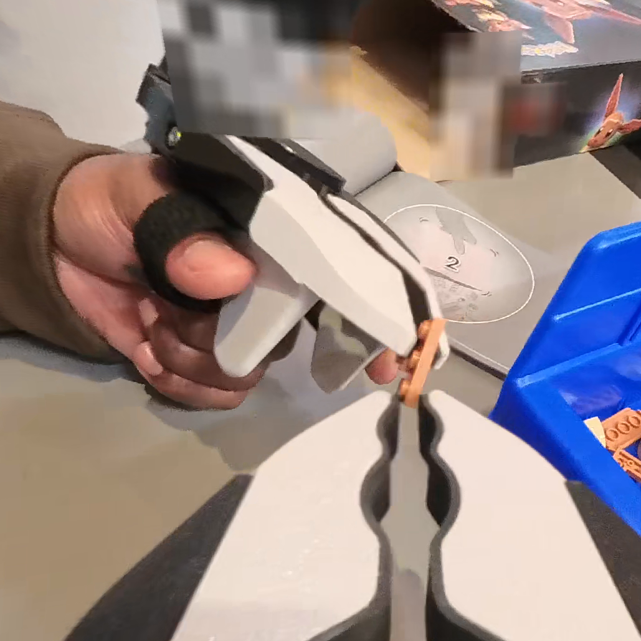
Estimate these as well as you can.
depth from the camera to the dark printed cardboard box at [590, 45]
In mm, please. Depth: 435 millimeters.
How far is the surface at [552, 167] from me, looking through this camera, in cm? Roughly 44.8 centimeters.
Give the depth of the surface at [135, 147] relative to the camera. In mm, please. Depth: 424 millimeters.
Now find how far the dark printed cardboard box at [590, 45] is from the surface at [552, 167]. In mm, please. ~92 millimeters
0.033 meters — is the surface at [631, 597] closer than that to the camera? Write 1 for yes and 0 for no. 0
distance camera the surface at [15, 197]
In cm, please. Maybe 23.0 centimeters.
